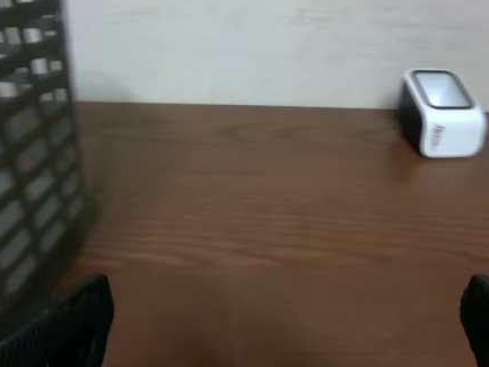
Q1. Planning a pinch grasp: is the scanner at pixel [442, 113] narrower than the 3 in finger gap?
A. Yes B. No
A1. B

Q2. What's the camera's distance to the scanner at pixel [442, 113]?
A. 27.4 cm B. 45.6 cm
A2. B

